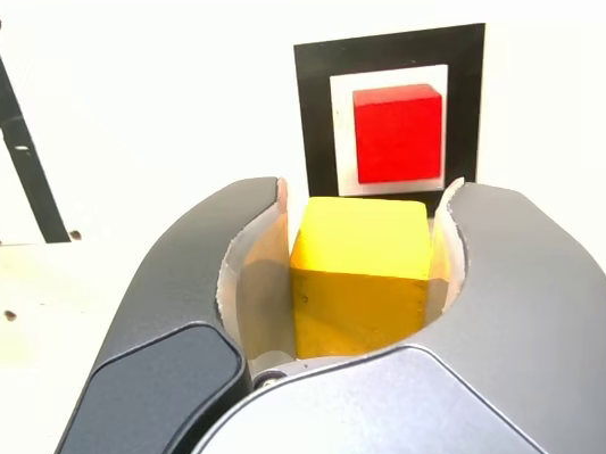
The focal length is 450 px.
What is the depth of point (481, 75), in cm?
23.2
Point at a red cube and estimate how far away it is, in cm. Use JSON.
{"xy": [397, 117], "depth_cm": 20.7}
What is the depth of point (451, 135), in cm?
24.7
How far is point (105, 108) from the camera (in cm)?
26.3
